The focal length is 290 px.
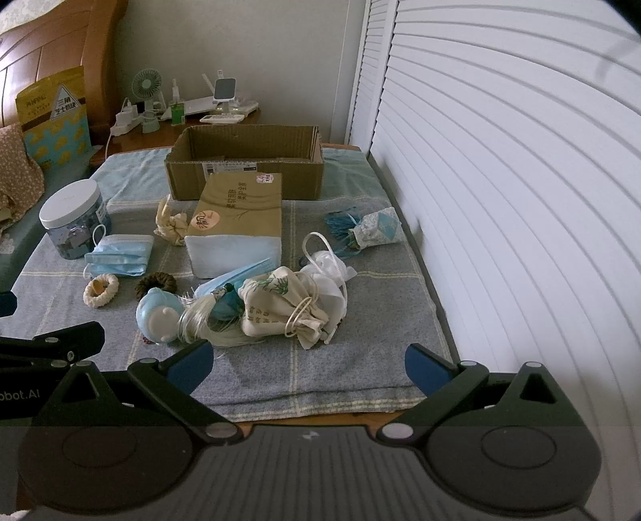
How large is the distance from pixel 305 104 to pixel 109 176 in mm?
775

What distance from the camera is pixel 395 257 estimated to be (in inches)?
13.98

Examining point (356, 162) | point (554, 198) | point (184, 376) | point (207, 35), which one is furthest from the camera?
point (207, 35)

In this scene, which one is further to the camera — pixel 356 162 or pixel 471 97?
pixel 356 162

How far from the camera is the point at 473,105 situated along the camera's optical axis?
236 mm

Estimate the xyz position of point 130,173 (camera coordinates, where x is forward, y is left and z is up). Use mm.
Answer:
(468, 341, 192)

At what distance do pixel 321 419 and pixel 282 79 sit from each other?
106.7 cm

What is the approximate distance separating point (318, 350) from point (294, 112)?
100.4 centimetres

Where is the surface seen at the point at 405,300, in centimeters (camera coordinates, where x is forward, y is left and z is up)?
(31.0, -10.2, -2.7)

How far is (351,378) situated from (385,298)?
103 mm

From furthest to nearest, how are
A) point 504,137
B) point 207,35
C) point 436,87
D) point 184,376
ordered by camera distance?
point 207,35 → point 436,87 → point 504,137 → point 184,376

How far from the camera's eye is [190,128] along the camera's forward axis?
1.454 feet

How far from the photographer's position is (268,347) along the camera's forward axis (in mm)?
261

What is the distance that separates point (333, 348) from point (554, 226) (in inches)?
8.21

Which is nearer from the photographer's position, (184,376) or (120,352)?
(184,376)

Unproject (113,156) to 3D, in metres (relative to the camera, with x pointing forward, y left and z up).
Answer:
(0.523, 0.443, 0.265)

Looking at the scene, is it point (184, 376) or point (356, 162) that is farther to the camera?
point (356, 162)

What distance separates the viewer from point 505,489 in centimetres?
3.2

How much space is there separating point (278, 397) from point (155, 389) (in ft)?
0.563

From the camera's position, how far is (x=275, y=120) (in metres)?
1.019

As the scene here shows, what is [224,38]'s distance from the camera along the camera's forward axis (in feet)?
2.494

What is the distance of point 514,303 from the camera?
0.653ft

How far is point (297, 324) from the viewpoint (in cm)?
24.8
